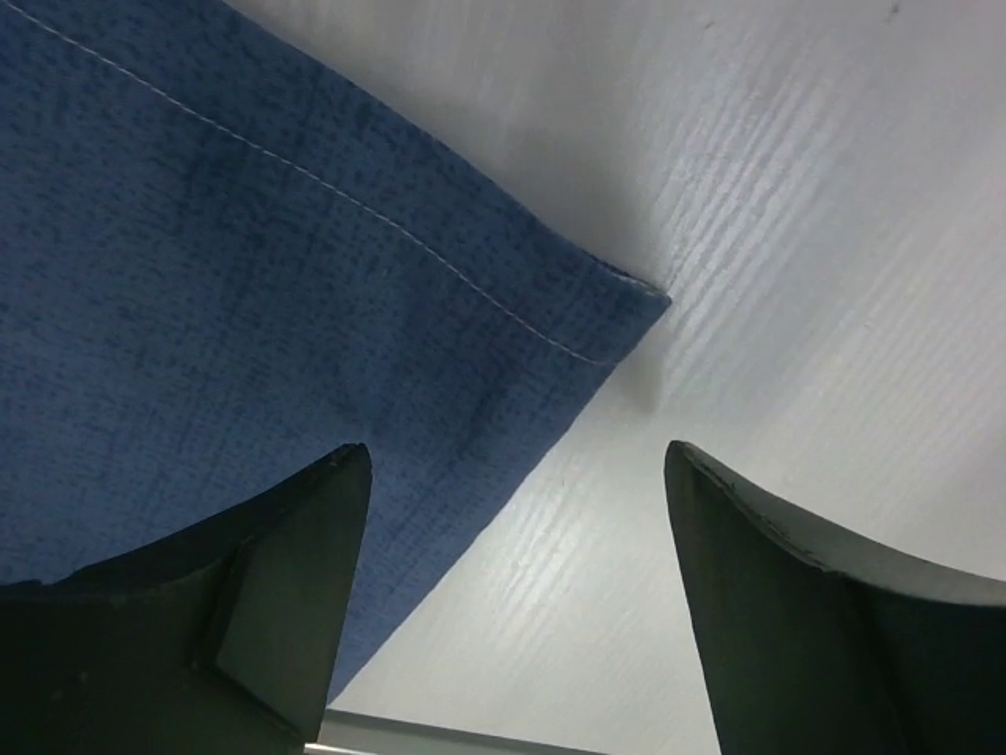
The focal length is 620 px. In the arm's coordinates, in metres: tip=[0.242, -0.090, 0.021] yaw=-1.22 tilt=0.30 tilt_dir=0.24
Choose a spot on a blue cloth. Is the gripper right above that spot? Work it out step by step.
Blue cloth: pixel (257, 276)
Going straight down, the gripper lands at: (514, 447)
Gap right in the picture ≈ -0.055 m
Gap up in the picture ≈ 0.045 m
Picture right, in the arm's axes = (cos(yaw), sin(yaw)) = (cos(-1.22), sin(-1.22)) = (0.344, -0.939)
Picture up, in the arm's axes = (-sin(yaw), cos(yaw)) = (0.939, 0.344)
Move = gap right × picture right + gap up × picture up = -0.055 × (0.344, -0.939) + 0.045 × (0.939, 0.344) = (0.023, 0.067) m
Goal = tip + move = (0.242, -0.090) + (0.023, 0.067) = (0.265, -0.023) m
Distance to move = √(0.023² + 0.067²) = 0.071 m
Lined up (within 0.02 m)? 0.071 ≥ 0.02, so no
